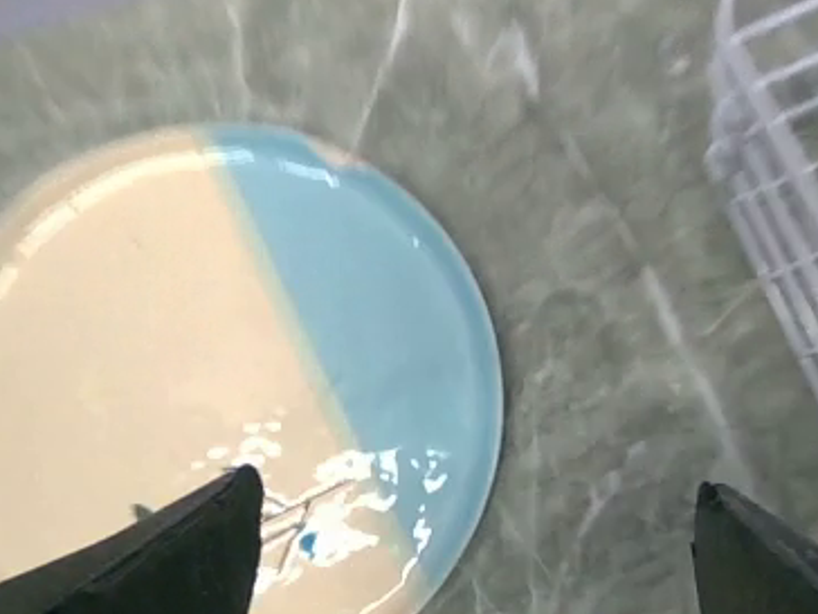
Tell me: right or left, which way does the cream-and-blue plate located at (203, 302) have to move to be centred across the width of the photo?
Right.
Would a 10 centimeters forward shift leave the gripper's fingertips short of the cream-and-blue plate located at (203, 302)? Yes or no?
Yes.
